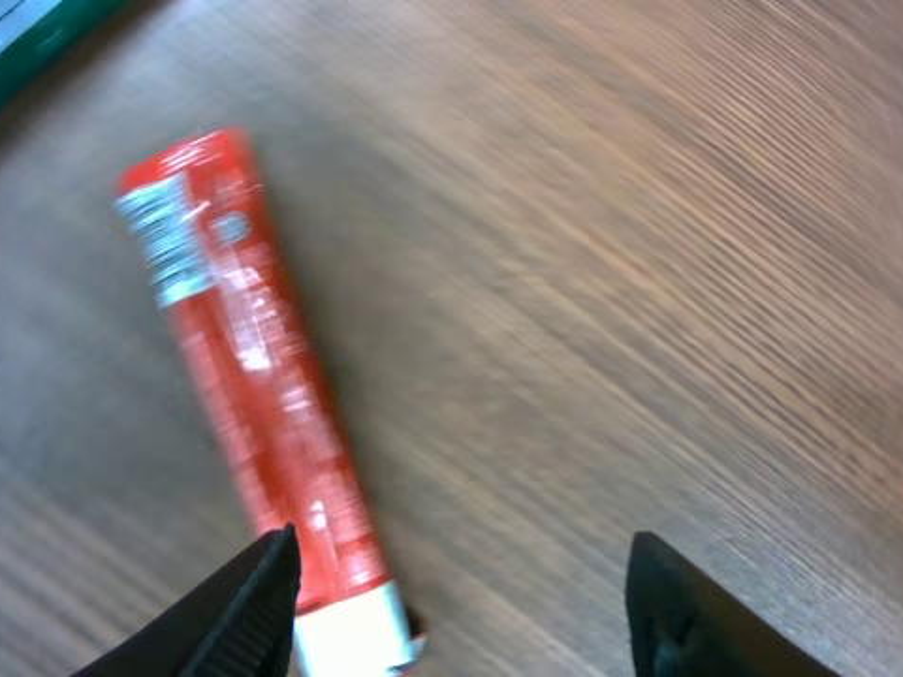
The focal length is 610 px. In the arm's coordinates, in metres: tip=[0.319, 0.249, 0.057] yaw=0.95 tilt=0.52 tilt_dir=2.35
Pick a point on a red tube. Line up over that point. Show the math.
Red tube: pixel (190, 204)
Going straight down, the gripper lands at: (438, 489)
Error right in the image ≈ -0.065 m
Error up in the image ≈ 0.073 m
Image right, in the arm's axes = (cos(yaw), sin(yaw)) = (cos(0.95), sin(0.95)) = (0.582, 0.813)
Image up, in the arm's axes = (-sin(yaw), cos(yaw)) = (-0.813, 0.582)
Move = error right * image right + error up * image up = -0.065 * (0.582, 0.813) + 0.073 * (-0.813, 0.582) = (-0.097, -0.010) m
Goal = tip + move = (0.319, 0.249) + (-0.097, -0.010) = (0.222, 0.239) m
Length of the move = sqrt((-0.097)^2 + (-0.010)^2) = 0.098 m
Lined up before moving (within 0.02 m)? 0.098 >= 0.02, so no
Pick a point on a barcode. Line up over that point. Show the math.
Barcode: pixel (153, 205)
Going straight down, the gripper lands at: (438, 489)
Error right in the image ≈ -0.074 m
Error up in the image ≈ 0.072 m
Image right, in the arm's axes = (cos(yaw), sin(yaw)) = (cos(0.95), sin(0.95)) = (0.582, 0.813)
Image up, in the arm's axes = (-sin(yaw), cos(yaw)) = (-0.813, 0.582)
Move = error right * image right + error up * image up = -0.074 * (0.582, 0.813) + 0.072 * (-0.813, 0.582) = (-0.102, -0.018) m
Goal = tip + move = (0.319, 0.249) + (-0.102, -0.018) = (0.217, 0.231) m
Length of the move = sqrt((-0.102)^2 + (-0.018)^2) = 0.104 m
Lined up before moving (within 0.02 m)? 0.104 >= 0.02, so no
